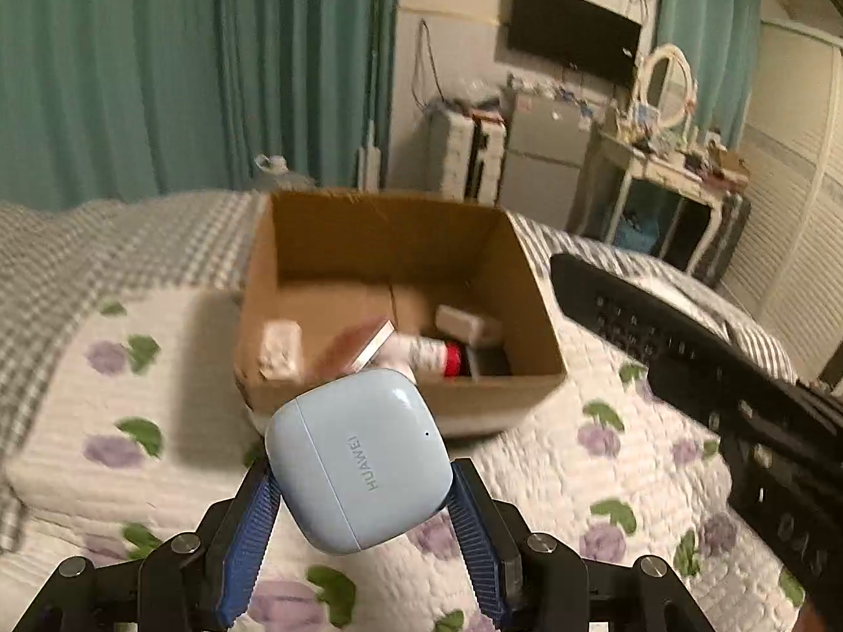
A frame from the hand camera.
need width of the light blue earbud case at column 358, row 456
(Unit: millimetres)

approximately 45 millimetres

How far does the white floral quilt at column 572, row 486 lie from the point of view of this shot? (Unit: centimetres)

approximately 28.6 centimetres

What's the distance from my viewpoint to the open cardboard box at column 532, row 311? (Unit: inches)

approximately 11.6 inches

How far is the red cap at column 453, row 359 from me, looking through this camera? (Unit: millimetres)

approximately 328 millimetres

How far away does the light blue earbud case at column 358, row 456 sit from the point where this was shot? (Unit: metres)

approximately 0.099 metres

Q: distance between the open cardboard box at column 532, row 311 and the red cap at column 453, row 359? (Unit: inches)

approximately 3.1 inches

